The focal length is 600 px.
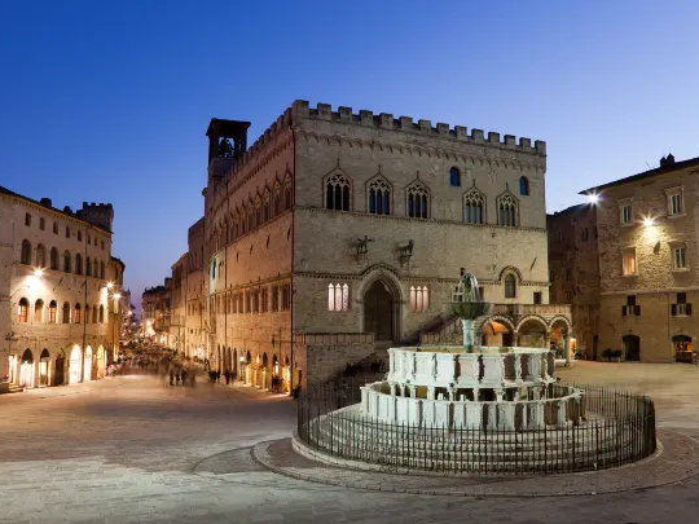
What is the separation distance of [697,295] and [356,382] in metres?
24.7

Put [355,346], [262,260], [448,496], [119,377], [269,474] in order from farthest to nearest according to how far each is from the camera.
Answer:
[119,377] > [262,260] > [355,346] > [269,474] > [448,496]

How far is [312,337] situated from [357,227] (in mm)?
7750

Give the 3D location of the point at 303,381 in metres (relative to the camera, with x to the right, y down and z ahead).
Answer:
(-2.41, 6.23, 31.41)

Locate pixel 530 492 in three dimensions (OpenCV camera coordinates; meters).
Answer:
(3.45, 4.41, 11.57)

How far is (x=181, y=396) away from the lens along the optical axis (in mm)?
33542

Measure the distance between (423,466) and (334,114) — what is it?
84.9 ft

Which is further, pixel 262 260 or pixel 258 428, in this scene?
pixel 262 260

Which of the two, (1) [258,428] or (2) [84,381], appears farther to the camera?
(2) [84,381]

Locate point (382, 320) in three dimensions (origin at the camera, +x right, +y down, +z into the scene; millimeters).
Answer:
(1987, 3516, 36358)

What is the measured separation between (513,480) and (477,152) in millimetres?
30403

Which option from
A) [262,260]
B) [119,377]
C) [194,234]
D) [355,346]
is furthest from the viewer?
[194,234]

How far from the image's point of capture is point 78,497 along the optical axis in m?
11.8

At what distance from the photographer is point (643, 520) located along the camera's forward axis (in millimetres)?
10011

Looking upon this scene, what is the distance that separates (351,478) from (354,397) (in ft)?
49.4

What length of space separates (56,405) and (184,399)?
6.26m

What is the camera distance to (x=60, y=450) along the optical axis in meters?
17.2

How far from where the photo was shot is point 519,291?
1617 inches

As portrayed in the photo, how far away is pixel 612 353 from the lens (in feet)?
147

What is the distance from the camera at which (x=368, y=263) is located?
35.7m

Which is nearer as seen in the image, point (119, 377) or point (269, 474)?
point (269, 474)

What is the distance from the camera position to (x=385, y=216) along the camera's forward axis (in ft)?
119

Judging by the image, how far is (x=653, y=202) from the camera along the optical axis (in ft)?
140
